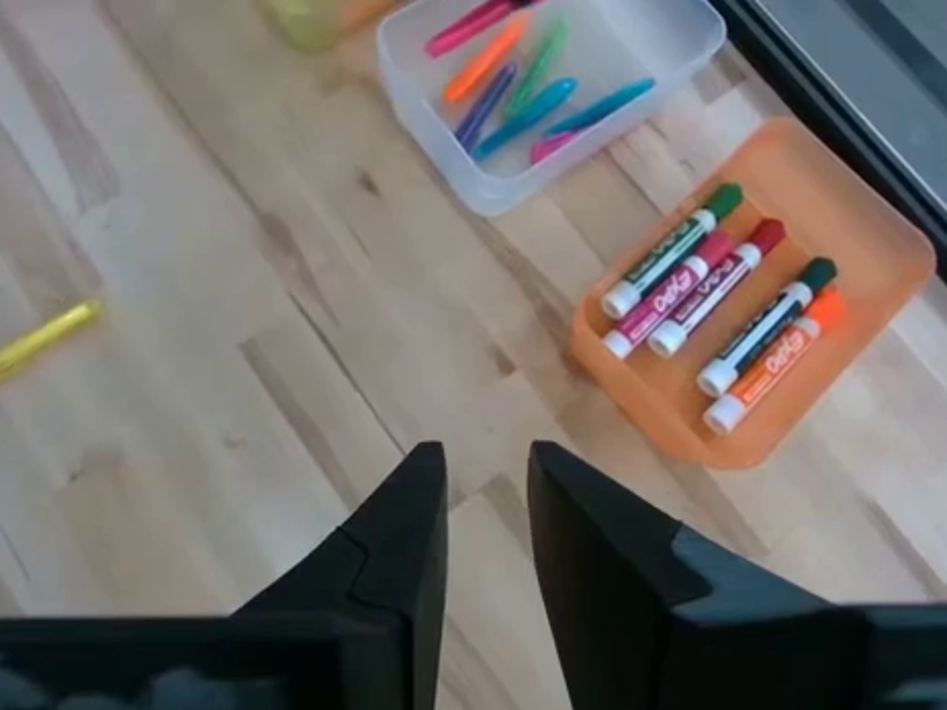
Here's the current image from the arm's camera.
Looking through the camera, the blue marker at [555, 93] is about 451 millimetres away.
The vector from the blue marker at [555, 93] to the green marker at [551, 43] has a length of 42 millimetres.
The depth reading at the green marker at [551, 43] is 464 millimetres.
